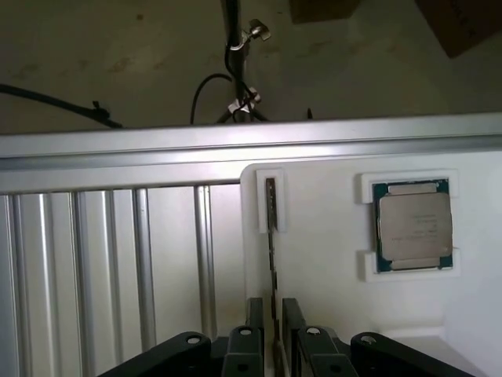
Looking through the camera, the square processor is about seven inches away.
